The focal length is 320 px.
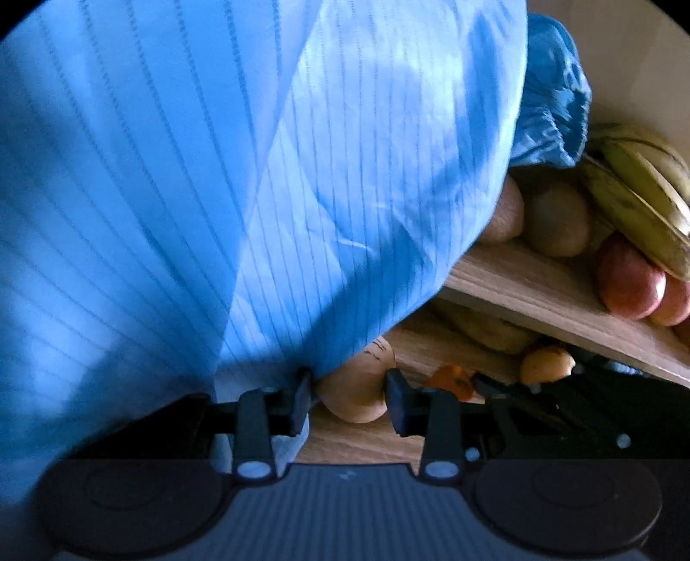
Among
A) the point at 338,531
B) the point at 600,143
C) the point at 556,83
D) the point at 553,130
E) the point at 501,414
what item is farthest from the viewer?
the point at 600,143

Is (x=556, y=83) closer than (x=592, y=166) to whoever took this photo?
Yes

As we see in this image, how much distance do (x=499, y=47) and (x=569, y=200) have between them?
4.85 inches

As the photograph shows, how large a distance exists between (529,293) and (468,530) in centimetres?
15.3

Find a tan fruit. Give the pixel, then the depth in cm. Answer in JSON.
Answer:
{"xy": [358, 384], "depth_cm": 12.8}

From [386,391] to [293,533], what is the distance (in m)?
0.088

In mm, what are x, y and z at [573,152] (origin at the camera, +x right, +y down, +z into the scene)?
(129, -81, 134)

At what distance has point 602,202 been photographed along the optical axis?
0.507 feet

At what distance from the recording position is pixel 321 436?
164 mm

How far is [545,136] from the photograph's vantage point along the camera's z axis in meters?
0.128

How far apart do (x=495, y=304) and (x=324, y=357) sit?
0.095 meters

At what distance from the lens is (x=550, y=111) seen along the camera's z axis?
0.123 meters

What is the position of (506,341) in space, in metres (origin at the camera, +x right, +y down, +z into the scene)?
(0.114, 0.033, 0.206)

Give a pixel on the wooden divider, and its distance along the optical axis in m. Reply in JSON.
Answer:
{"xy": [539, 294], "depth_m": 0.164}

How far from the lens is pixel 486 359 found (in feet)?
0.681

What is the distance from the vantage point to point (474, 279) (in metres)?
0.160

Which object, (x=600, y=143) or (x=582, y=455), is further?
(x=600, y=143)

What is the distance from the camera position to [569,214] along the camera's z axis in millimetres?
159

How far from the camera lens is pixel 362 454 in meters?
0.162
